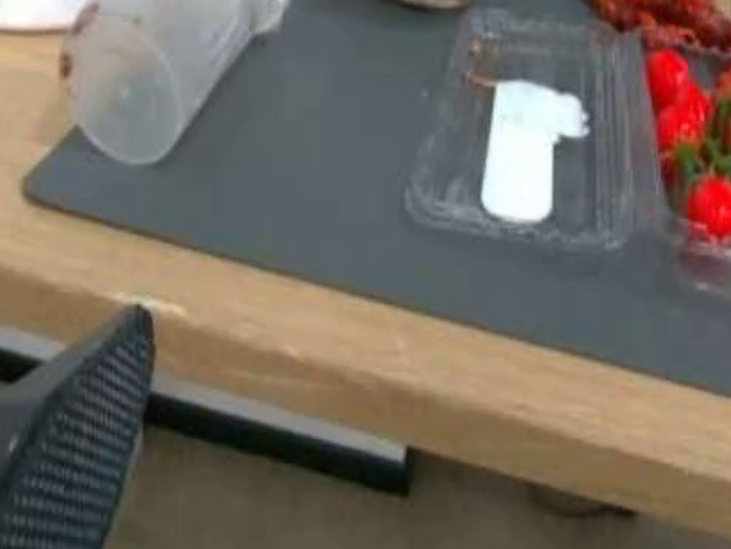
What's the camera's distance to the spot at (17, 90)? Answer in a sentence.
It's 39cm away.
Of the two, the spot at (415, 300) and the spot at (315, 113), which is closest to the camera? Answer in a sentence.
It looks like the spot at (415, 300) is nearer.
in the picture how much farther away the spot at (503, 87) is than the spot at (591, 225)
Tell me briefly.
About 9cm further away.
